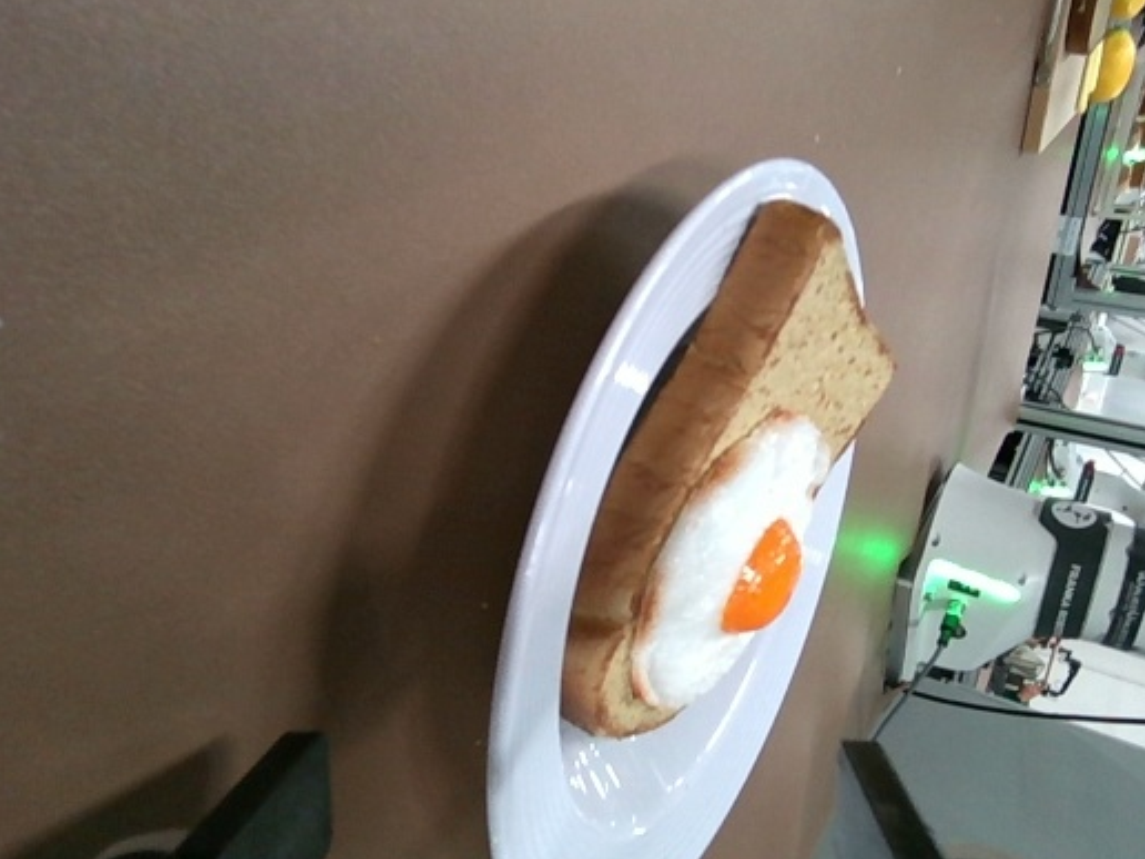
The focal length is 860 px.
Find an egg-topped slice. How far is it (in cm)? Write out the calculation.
Position in the image: (724, 575)
Endpoints: (660, 705), (804, 417)
Size in pixels = sqrt((804 - 660)^2 + (705 - 417)^2) = 322 px
Physical size ≈ 8.8 cm
Depth = focal length * physical size / size in pixels = 860 * 8.8 / 322 = 23.5 cm
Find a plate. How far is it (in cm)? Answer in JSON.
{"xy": [600, 820], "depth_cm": 22.7}
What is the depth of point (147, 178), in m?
0.11
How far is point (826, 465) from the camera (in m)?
0.26
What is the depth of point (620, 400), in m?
0.17
